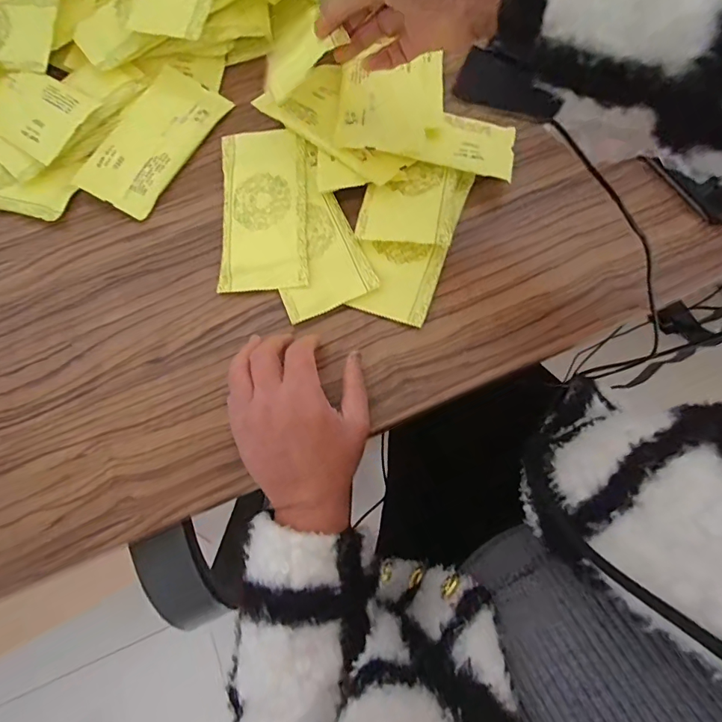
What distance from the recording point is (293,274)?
38.9 centimetres

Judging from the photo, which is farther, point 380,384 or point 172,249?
point 172,249

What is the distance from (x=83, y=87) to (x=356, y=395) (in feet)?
1.452

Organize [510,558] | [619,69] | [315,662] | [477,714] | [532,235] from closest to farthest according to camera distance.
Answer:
[477,714], [619,69], [315,662], [510,558], [532,235]

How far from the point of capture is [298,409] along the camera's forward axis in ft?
0.985

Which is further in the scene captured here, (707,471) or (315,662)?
(315,662)

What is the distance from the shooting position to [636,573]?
7.70 inches

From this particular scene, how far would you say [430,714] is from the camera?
21.6 centimetres

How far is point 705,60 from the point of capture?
8.16 inches

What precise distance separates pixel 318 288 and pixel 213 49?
1.040 ft

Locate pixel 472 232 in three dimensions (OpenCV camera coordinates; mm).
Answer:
(107, -123, 408)

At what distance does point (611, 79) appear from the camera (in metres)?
0.233

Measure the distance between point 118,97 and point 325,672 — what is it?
22.18 inches

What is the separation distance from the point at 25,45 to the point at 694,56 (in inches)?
24.34

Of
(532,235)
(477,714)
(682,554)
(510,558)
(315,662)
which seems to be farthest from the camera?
(532,235)

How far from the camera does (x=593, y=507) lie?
241mm

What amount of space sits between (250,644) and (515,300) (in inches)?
13.50

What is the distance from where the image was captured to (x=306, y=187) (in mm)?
413

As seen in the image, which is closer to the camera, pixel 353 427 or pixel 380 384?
pixel 353 427

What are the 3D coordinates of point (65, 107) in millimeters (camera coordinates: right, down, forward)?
(-305, -261, 440)

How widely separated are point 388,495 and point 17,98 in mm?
626

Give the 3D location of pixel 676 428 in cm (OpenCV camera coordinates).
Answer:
(16.1, 3.5, 21.8)

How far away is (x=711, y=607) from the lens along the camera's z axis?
6.34 inches
